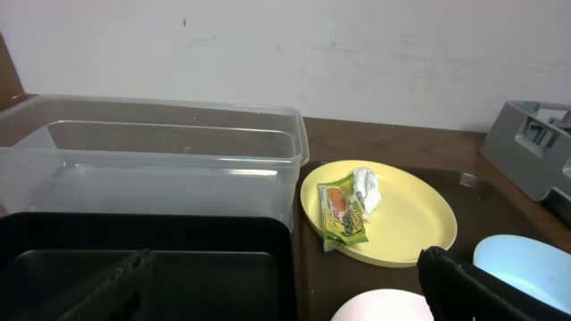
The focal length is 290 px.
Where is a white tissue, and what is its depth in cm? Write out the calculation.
Position in the image: (366, 185)
Edges: (362, 167), (371, 212)
Apparent size = sqrt((371 - 362)**2 + (212 - 167)**2) = 46 px
Actual size ~ 6.1 cm
Depth = focal length * actual size / apparent size = 290 * 6.1 / 46 = 38.5 cm
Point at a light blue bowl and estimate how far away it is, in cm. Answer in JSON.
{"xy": [518, 259], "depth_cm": 28.4}
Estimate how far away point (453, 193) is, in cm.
41.8
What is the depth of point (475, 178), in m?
0.44
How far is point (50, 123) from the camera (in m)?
0.38
